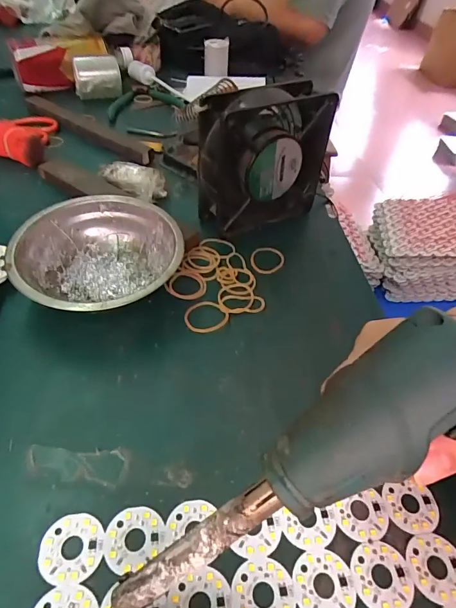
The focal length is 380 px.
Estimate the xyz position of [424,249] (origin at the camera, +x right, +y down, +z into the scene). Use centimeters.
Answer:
(47.9, -13.3, 93.9)

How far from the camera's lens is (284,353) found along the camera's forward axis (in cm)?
28.8

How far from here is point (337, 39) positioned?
3.089 feet

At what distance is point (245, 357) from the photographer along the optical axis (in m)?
0.284

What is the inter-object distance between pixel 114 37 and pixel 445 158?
89.49 inches

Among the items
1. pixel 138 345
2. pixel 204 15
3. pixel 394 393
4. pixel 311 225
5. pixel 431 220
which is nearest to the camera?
pixel 394 393

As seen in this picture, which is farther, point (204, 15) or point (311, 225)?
point (204, 15)

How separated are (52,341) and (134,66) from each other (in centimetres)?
53.6

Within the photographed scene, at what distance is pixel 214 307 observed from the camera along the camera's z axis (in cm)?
31.4

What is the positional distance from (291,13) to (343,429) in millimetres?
936

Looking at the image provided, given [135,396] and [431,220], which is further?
[431,220]

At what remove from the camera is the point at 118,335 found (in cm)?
29.2

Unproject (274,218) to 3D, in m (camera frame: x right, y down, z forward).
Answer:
(0.049, -0.091, 0.406)

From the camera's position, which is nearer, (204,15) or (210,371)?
(210,371)

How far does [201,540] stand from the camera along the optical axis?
14.7 cm

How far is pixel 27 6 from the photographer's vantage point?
881 mm

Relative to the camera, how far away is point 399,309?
102.3 centimetres

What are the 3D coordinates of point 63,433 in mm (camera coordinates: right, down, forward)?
(-100, 79, 235)

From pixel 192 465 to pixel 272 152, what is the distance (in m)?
0.261

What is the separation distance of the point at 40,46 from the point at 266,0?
52.6 centimetres

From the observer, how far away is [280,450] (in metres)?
0.144

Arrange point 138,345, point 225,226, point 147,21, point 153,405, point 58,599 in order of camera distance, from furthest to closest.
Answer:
point 147,21
point 225,226
point 138,345
point 153,405
point 58,599

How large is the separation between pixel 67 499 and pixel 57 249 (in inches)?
8.00
